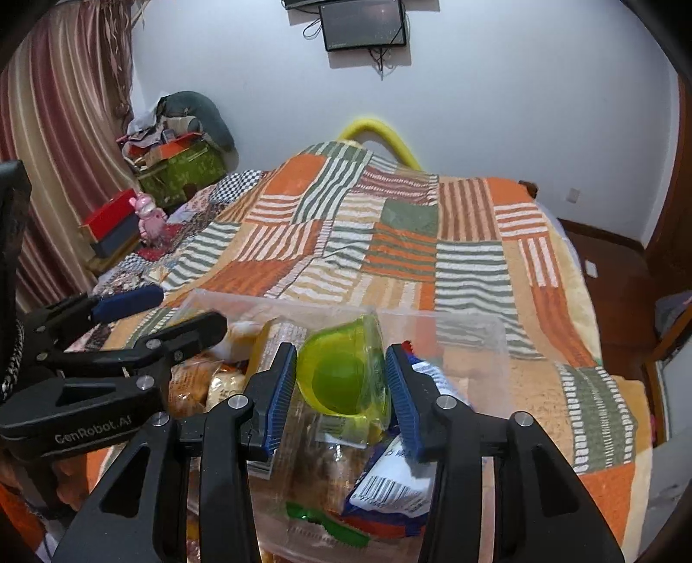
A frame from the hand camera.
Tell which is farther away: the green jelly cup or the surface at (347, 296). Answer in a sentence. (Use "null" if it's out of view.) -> Measured from the camera, the farther of the green jelly cup and the surface at (347, 296) is the surface at (347, 296).
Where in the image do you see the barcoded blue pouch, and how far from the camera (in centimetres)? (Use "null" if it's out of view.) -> (389, 490), 8 centimeters
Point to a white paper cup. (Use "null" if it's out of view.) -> null
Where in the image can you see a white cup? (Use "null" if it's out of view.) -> null
